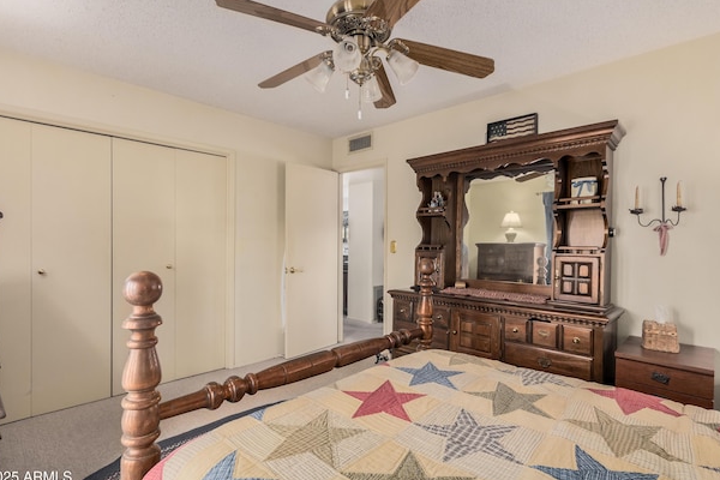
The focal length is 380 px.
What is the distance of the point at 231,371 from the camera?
365cm

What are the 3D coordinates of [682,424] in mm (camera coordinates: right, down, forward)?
(963, 550, 1088)

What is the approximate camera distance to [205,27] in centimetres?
225

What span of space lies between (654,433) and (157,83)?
3672 mm

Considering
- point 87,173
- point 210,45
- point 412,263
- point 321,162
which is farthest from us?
point 321,162

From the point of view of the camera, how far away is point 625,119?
252 cm

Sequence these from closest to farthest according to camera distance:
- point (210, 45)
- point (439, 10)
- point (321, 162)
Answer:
point (439, 10), point (210, 45), point (321, 162)

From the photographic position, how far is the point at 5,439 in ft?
7.88

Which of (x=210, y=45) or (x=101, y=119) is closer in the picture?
(x=210, y=45)

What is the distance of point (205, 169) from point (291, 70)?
1.98 meters

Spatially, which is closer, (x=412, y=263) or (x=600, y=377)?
(x=600, y=377)

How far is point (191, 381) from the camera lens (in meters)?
3.42

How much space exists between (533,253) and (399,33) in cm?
184

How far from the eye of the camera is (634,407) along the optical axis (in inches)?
47.6

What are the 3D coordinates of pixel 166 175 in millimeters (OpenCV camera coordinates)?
(-1701, -563, 3354)

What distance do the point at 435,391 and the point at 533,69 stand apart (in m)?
2.42

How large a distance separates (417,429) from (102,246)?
116 inches

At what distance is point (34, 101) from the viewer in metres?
2.70

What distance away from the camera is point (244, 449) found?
993mm

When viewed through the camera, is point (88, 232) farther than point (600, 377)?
Yes

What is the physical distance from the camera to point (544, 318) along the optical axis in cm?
244

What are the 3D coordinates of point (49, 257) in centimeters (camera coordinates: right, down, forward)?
(-226, 13, 280)

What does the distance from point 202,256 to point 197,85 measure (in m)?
1.49
